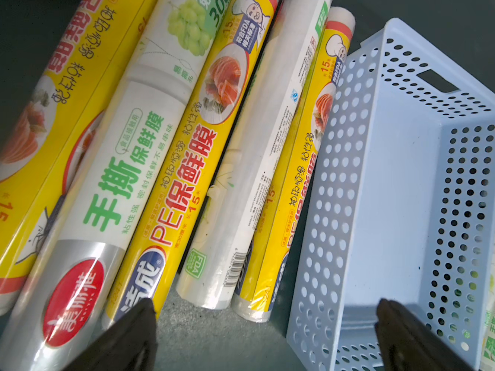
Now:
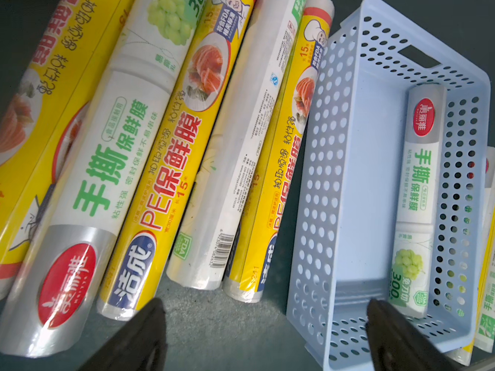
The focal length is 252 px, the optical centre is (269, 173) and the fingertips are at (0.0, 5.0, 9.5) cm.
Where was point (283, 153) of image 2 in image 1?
[300, 170]
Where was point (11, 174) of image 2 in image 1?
[21, 185]
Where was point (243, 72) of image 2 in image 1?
[262, 86]
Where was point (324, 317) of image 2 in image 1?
[328, 347]
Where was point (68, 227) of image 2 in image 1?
[77, 242]
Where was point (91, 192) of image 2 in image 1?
[102, 206]
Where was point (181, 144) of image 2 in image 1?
[195, 158]
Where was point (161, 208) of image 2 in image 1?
[172, 223]
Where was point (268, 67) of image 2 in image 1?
[289, 83]
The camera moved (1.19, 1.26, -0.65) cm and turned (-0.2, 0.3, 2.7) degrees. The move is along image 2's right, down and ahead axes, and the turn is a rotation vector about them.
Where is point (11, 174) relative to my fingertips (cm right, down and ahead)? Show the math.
Same point in image 1: (21, 185)
Lens distortion: small
Without the rotation = (21, 185) rotated by (0.2, -0.3, -2.7) degrees = (19, 196)
Parallax in y = 196 − 174 = 22 px
Pixels from centre = 196 − 173 = 23 px
Depth = (focal length × move down − pixels from centre × move ahead) / parallax = (252 × 1.26 − 23 × (-0.65)) / 22 = (317.52 − (-14.95)) / 22 = 332.47 / 22 = 15.1 cm
Right of the camera = (x − centre x) × depth / focal length = (11 − 269) × 15.1 / 252 = -15.5 cm
Down from the camera = (y − centre y) × depth / focal length = (174 − 173) × 15.1 / 252 = 0.1 cm
Offset = (right, down, depth) − fingertips = (-15.5, 0.1, 15.1) − (0.0, 5.0, 9.5) = (-15.5, -4.9, 5.6) cm
Between the fingers? no
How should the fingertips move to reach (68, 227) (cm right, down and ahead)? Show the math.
Same point in image 1: (77, 242)
Lens distortion: small
Without the rotation = (77, 242) rotated by (0.2, -0.3, -2.7) degrees = (79, 250)
Parallax in y = 250 − 227 = 23 px
Pixels from centre = 250 − 173 = 77 px
Depth = (focal length × move down − pixels from centre × move ahead) / parallax = (252 × 1.26 − 77 × (-0.65)) / 23 = (317.52 − (-50.05)) / 23 = 367.57 / 23 = 16.0 cm
Right of the camera ≈ -12.8 cm
Down from the camera ≈ 3.2 cm
Offset = (right, down, depth) − fingertips = (-12.8, 3.2, 16.0) − (0.0, 5.0, 9.5) = (-12.8, -1.8, 6.5) cm
Between the fingers? no
